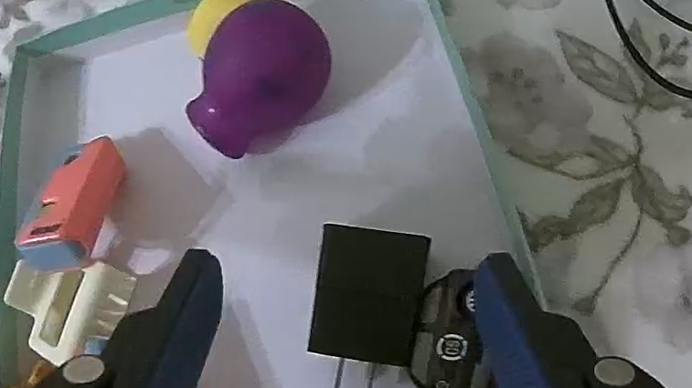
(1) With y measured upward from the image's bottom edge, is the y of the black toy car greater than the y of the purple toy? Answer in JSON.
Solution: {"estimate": "no"}
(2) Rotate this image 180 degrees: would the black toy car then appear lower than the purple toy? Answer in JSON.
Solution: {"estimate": "no"}
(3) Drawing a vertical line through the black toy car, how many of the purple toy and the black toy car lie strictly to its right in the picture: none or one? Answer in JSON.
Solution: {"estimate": "none"}
